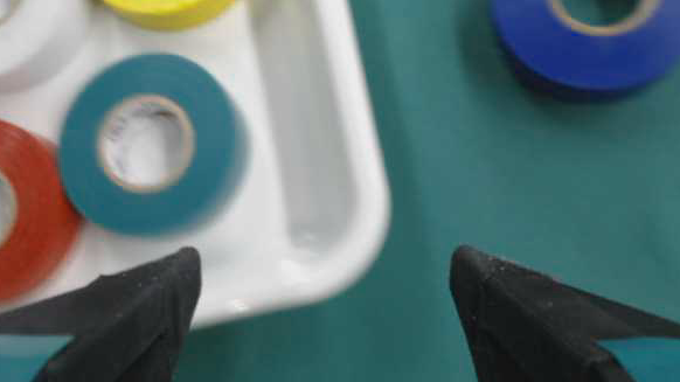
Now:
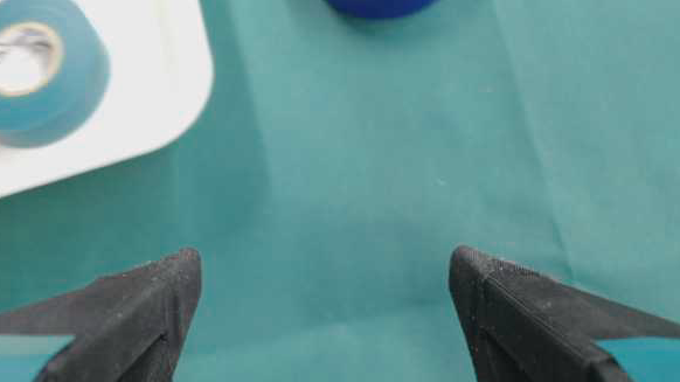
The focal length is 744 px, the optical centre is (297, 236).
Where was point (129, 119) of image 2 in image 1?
[271, 213]
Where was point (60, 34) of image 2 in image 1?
[191, 116]
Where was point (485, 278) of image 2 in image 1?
on the gripper
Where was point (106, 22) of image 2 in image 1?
[240, 83]
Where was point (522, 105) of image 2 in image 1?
out of view
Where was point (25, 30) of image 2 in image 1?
[147, 103]
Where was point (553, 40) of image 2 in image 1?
out of view
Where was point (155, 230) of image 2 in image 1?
[306, 355]
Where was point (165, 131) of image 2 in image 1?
[334, 278]
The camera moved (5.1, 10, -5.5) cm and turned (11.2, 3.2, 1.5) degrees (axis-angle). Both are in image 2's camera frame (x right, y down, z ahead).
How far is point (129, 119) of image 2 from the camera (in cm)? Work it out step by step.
Match in image 1: (271, 213)
Lens distortion: small
With the camera's turn undone = (271, 213) rotated by (-11.2, -3.2, -1.5) degrees = (230, 361)
Disparity in y = 361 - 119 = 242 px
Pixels from centre = 361 - 236 = 125 px
Depth = (focal length * move down - pixels from centre * move ahead) / disparity = (744 * 10 - 125 * (-5.5)) / 242 = (7440 - (-687.5)) / 242 = 8127.5 / 242 = 33.6 cm
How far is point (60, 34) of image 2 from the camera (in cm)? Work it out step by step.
Match in image 1: (191, 116)
Lens distortion: small
With the camera's turn undone = (191, 116) rotated by (-11.2, -3.2, -1.5) degrees = (148, 265)
Disparity in y = 265 - 34 = 231 px
Pixels from centre = 265 - 236 = 29 px
Depth = (focal length * move down - pixels from centre * move ahead) / disparity = (744 * 10 - 29 * (-5.5)) / 231 = (7440 - (-159.5)) / 231 = 7599.5 / 231 = 32.9 cm
